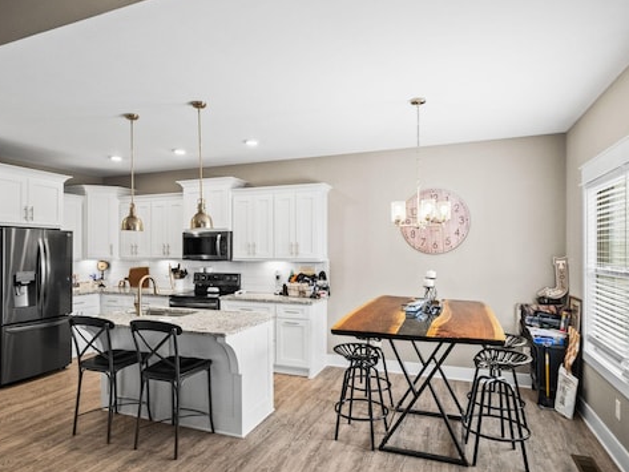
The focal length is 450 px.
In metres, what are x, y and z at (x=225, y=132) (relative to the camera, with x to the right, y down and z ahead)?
(-0.90, -1.04, 4.44)

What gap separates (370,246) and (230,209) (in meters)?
1.87

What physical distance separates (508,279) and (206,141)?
141 inches

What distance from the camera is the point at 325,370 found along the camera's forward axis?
5512 millimetres

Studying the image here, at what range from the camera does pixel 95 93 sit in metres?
3.23

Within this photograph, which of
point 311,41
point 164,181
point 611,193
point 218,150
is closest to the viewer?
point 311,41

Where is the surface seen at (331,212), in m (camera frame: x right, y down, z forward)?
(0.21, -0.31, 5.74)

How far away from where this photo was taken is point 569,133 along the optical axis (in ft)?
15.4

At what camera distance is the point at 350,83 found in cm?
320

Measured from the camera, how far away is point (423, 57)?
9.18 ft

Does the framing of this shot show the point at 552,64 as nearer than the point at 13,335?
Yes

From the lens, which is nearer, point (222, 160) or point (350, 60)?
point (350, 60)

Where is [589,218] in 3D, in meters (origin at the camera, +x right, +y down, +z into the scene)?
(2.33, -0.15, 4.05)

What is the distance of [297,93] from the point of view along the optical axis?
338cm

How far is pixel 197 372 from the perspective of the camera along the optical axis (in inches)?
137

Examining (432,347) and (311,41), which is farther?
(432,347)

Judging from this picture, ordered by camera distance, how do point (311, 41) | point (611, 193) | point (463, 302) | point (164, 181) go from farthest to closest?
point (164, 181) > point (463, 302) > point (611, 193) > point (311, 41)

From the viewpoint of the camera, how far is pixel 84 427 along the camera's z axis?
3602 millimetres

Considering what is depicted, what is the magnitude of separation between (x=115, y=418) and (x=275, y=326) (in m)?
2.04

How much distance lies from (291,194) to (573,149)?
2984mm

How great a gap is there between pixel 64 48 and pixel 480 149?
4.23 m

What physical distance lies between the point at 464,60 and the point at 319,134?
199 cm

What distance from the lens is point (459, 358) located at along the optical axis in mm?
5239
